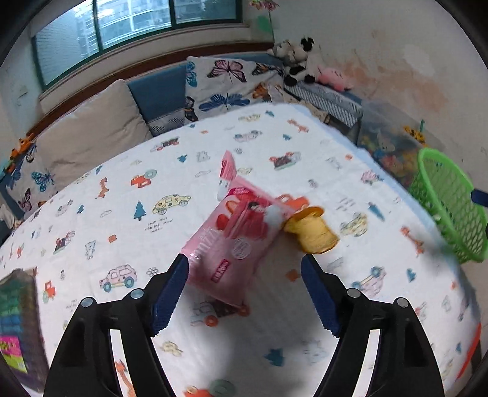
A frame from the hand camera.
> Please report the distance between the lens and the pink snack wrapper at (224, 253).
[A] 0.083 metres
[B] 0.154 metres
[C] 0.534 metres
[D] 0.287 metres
B
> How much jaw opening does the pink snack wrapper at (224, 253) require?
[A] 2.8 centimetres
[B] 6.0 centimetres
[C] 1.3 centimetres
B
